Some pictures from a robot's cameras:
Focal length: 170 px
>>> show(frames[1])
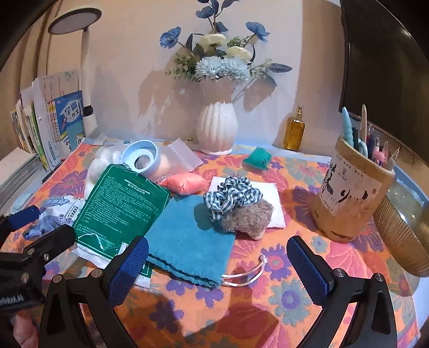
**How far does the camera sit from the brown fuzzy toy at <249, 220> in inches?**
6.5 inches

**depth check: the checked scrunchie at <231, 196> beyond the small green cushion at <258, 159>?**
No

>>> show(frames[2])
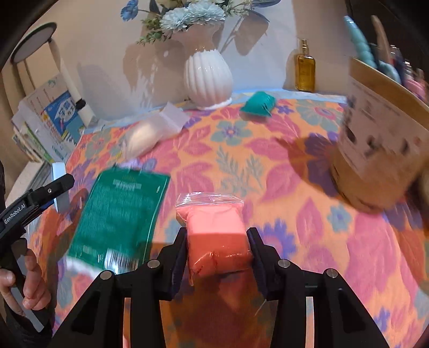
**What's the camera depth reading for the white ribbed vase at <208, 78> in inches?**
9.1 inches

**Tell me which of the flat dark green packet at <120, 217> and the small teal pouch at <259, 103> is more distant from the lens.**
The small teal pouch

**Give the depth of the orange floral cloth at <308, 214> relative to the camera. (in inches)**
5.0 inches

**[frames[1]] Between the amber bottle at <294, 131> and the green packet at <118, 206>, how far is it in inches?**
17.4 inches

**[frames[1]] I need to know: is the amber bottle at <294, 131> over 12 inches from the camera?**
Yes

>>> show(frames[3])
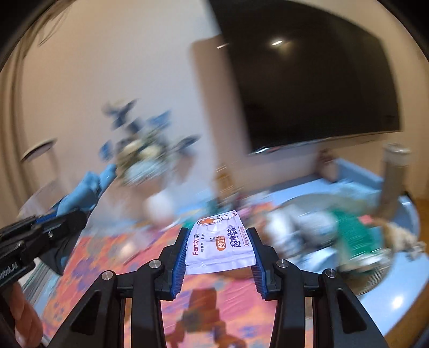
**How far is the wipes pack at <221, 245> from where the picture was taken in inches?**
3.5 inches

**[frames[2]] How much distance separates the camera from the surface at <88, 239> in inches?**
4.7 inches

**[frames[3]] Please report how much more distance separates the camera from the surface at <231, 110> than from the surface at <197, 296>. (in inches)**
8.6 inches

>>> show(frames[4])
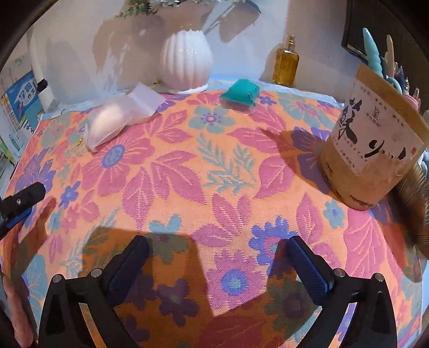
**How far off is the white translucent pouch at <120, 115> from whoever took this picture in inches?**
6.5 inches

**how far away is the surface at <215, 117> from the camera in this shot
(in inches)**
7.8 inches

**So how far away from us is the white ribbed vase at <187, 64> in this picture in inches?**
7.6 inches

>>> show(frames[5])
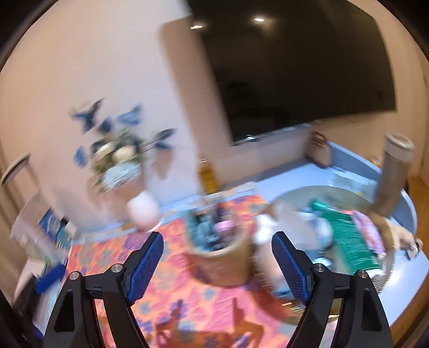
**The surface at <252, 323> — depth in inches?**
7.7 inches

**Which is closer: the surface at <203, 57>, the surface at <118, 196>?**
The surface at <203, 57>

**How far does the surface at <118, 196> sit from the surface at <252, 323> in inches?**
21.7 inches

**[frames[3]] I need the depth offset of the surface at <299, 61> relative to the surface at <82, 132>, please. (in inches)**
-4.1 inches

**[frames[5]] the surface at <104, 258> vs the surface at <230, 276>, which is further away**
The surface at <104, 258>

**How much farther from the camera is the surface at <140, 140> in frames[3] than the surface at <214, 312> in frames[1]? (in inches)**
12.1 inches

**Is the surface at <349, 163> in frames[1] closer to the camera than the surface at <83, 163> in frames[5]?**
Yes

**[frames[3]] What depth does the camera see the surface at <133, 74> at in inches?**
15.4 inches

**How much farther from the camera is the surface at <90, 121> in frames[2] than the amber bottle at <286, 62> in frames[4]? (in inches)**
4.4 inches

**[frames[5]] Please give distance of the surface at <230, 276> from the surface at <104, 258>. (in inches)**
16.7 inches

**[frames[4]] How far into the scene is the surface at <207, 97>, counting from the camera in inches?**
8.9 inches

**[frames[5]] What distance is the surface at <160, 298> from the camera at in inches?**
10.7 inches

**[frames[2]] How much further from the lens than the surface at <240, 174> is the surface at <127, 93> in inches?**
7.9 inches

